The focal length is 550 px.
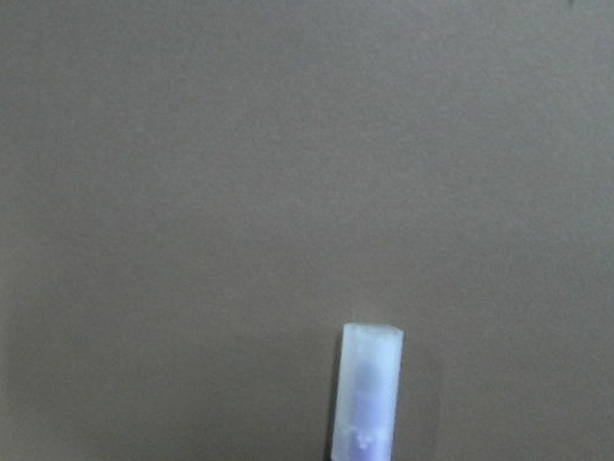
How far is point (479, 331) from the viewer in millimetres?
156

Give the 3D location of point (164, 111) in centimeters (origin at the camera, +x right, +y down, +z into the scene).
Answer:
(-3.9, -3.3, 15.2)

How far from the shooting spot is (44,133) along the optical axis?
152mm

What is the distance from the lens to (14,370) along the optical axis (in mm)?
154

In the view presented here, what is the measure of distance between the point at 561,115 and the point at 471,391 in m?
0.08

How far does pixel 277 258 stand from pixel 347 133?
40 mm

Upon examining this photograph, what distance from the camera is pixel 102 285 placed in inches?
6.04

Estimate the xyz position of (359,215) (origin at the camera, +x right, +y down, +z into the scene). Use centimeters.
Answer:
(1.4, -0.4, 15.4)

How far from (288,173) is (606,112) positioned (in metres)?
0.09

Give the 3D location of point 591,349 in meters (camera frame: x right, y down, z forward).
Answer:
(0.080, 0.033, 0.157)

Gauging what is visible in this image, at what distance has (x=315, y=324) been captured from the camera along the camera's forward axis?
0.15 metres

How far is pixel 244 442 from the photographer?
15.6cm

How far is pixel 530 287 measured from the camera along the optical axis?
156 millimetres

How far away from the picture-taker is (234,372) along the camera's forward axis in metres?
0.15

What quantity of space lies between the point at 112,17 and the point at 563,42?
0.12 metres

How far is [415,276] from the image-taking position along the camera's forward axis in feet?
0.51

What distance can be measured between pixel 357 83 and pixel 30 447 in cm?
13.6
